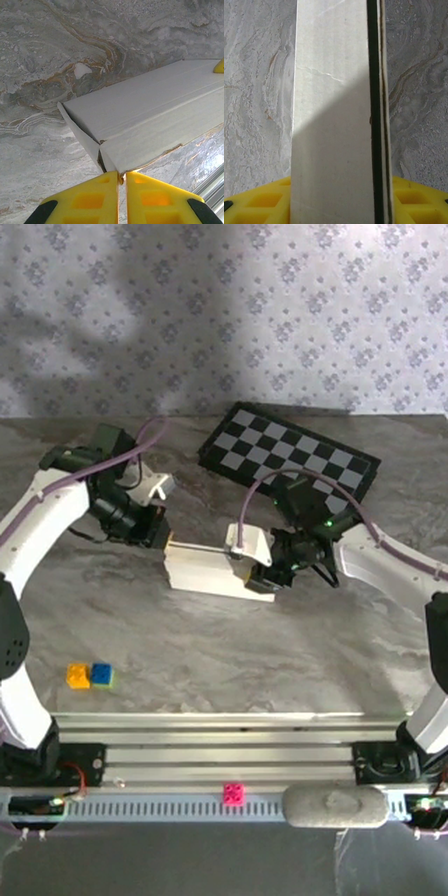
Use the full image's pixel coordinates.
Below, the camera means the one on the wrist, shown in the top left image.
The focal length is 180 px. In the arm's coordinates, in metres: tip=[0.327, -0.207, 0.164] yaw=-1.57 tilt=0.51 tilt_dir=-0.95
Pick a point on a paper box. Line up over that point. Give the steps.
Paper box: pixel (163, 112)
Going straight down, the gripper lands at: (108, 166)
Error right in the image ~ 0.043 m
Error up in the image ~ 0.028 m
Image right, in the arm's axes = (cos(yaw), sin(yaw)) = (cos(-1.57), sin(-1.57)) = (0.001, -1.000)
Image up, in the arm's axes = (-sin(yaw), cos(yaw)) = (1.000, 0.001)
Move = error right * image right + error up * image up = 0.043 * (0.001, -1.000) + 0.028 * (1.000, 0.001) = (0.028, -0.043) m
Target = tip + move = (0.327, -0.207) + (0.028, -0.043) = (0.355, -0.250) m
Distance to move = sqrt(0.028**2 + (-0.043)**2) = 0.051 m
Already lined up (within 0.02 m)? 0.051 >= 0.02, so no
